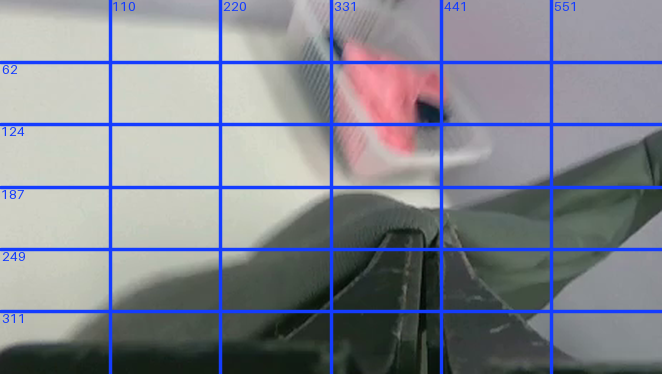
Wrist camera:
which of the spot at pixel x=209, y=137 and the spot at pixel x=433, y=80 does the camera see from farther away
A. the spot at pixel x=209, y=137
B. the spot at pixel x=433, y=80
B
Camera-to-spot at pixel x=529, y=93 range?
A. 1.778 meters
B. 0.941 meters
B
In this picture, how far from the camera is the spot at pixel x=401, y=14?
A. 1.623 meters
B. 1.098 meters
B
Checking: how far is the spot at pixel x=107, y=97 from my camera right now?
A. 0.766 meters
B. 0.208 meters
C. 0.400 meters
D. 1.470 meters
A
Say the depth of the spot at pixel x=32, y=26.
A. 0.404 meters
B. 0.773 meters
B
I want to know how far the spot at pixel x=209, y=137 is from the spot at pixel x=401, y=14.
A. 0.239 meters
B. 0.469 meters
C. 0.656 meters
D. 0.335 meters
B
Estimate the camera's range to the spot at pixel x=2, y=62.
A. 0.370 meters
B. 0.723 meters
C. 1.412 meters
B
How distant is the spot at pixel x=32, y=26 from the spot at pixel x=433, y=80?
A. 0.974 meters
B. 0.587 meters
B
